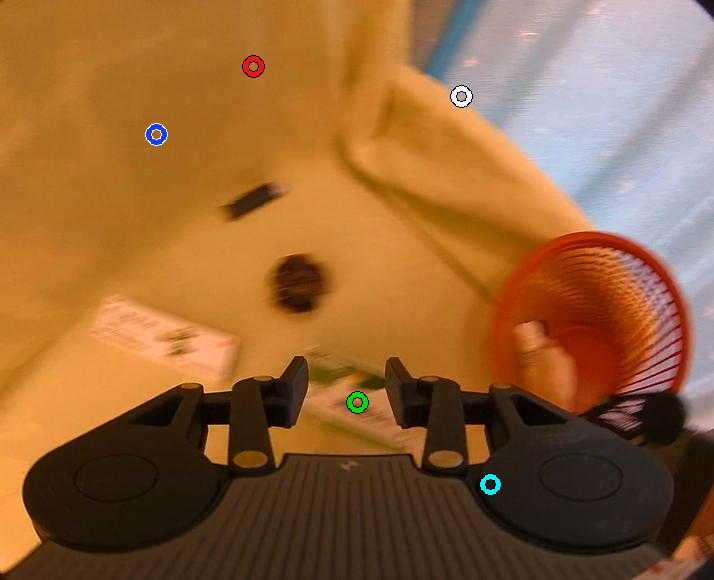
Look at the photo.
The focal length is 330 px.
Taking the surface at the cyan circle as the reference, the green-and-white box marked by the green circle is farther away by 19.9 cm.
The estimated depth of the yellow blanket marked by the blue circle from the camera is 20.1 cm.
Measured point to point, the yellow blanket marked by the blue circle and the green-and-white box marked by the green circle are 26.5 cm apart.
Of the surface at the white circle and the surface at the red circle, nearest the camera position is the surface at the red circle.
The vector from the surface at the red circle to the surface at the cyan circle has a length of 30.8 cm.
